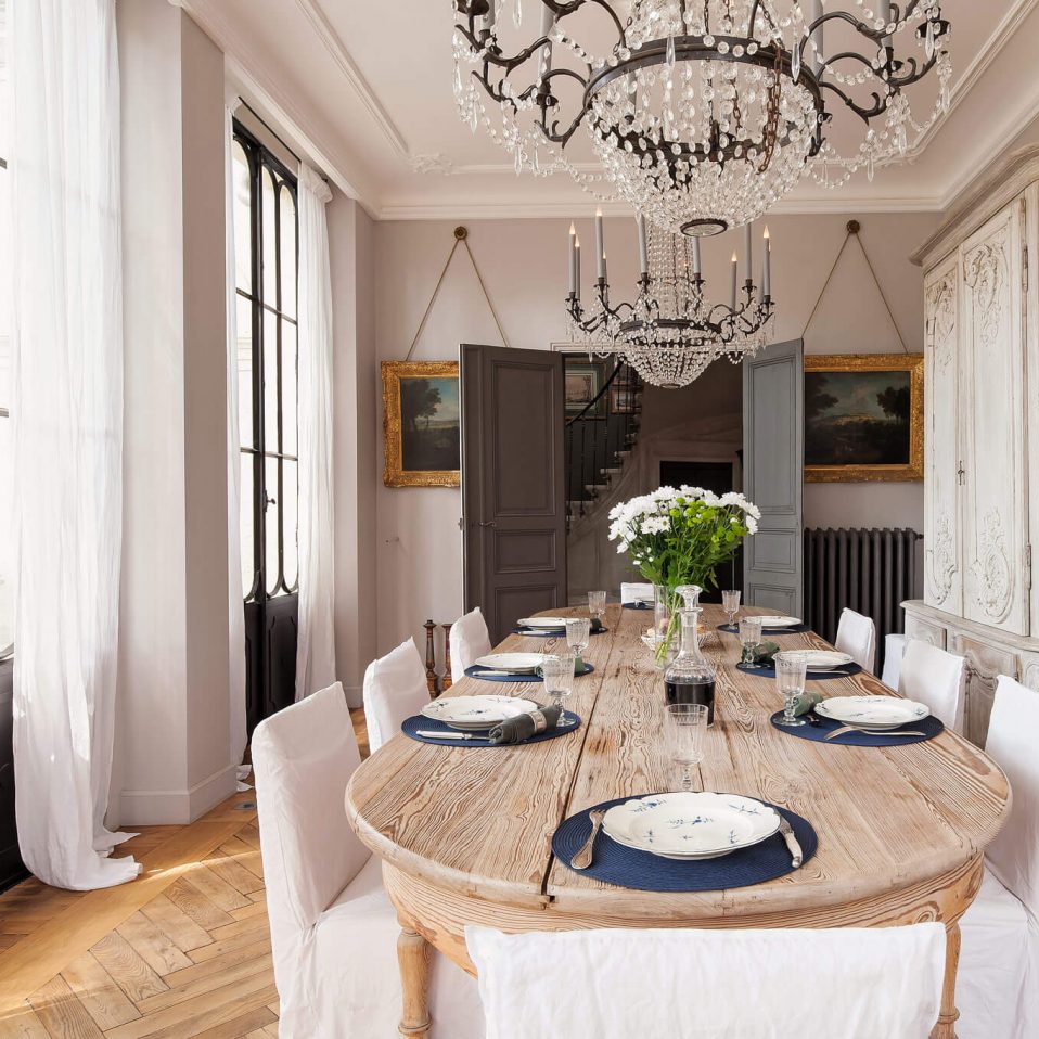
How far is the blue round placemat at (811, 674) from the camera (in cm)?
250.8
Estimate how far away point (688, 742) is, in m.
1.578
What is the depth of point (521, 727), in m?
1.805
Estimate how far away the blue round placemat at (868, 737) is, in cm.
184.9
